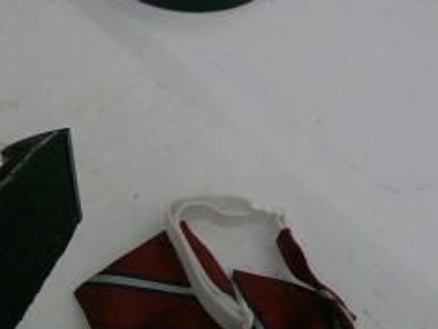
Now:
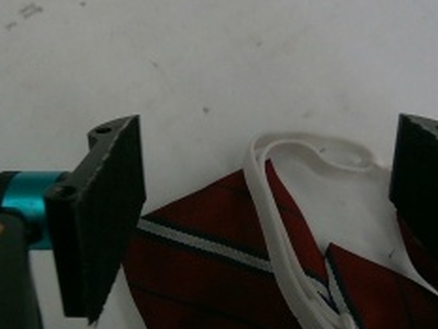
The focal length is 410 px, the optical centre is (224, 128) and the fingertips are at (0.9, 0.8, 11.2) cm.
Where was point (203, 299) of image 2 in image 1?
[146, 322]
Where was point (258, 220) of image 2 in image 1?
[179, 259]
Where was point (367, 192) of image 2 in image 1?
[255, 232]
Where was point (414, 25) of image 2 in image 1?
[271, 121]
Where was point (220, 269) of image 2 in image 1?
[156, 299]
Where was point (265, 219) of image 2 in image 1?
[183, 255]
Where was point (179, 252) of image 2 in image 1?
[124, 292]
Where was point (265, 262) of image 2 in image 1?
[189, 288]
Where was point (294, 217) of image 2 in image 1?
[205, 254]
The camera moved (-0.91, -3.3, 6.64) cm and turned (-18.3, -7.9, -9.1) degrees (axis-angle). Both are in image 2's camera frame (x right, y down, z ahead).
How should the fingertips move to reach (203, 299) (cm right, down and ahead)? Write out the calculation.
In image 1: (146, 322)
Lens distortion: small
With the camera's turn undone = (146, 322) rotated by (18.3, 7.9, 9.1) degrees = (191, 168)
Parallax in y = 168 − 299 = -131 px
Pixels from centre = 168 − 128 = 40 px
Depth = (focal length × move down − pixels from centre × move ahead) ÷ parallax = (410 × (-3.3) − 40 × 6.64) ÷ (-131) = (-1353 − 265.6) ÷ (-131) = -1618.6 ÷ (-131) = 12.4 cm
Right of the camera = (x − centre x) × depth ÷ focal length = (203 − 224) × 12.4 ÷ 410 = -0.6 cm
Down from the camera = (y − centre y) × depth ÷ focal length = (299 − 128) × 12.4 ÷ 410 = 5.2 cm
Offset = (right, down, depth) − fingertips = (-0.6, 5.2, 12.4) − (0.9, 0.8, 11.2) = (-1.5, 4.4, 1.2) cm
If I closed now, would that point be between the fingertips? no
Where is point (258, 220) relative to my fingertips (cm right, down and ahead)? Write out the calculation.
In image 1: (179, 259)
Lens distortion: small
With the camera's turn undone = (179, 259) rotated by (18.3, 7.9, 9.1) degrees = (228, 120)
Parallax in y = 120 − 220 = -100 px
Pixels from centre = 120 − 128 = -8 px
Depth = (focal length × move down − pixels from centre × move ahead) ÷ parallax = (410 × (-3.3) − (-8) × 6.64) ÷ (-100) = (-1353 − (-53.12)) ÷ (-100) = -1299.88 ÷ (-100) = 13.0 cm
Right of the camera = (x − centre x) × depth ÷ focal length = (258 − 224) × 13.0 ÷ 410 = 1.1 cm
Down from the camera = (y − centre y) × depth ÷ focal length = (220 − 128) × 13.0 ÷ 410 = 2.9 cm
Offset = (right, down, depth) − fingertips = (1.1, 2.9, 13.0) − (0.9, 0.8, 11.2) = (0.2, 2.1, 1.8) cm
If I closed now, would that point be between the fingertips? no
